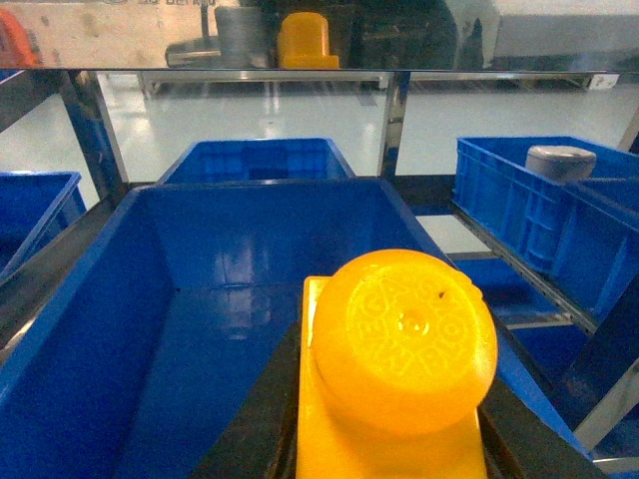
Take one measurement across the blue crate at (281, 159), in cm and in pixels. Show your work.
Real size ≈ 33.0 cm
Edges: (175, 163), (344, 158)
Size in the image = √((344 - 175)² + (163 - 158)²) = 169 px
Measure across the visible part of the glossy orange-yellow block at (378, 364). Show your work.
Real size ≈ 3.4 cm
Edges: (301, 362), (494, 369)
Size in the image = √((494 - 301)² + (369 - 362)²) = 193 px
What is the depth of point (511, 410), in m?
0.07
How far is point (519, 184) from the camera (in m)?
0.74
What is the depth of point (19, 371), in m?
0.27
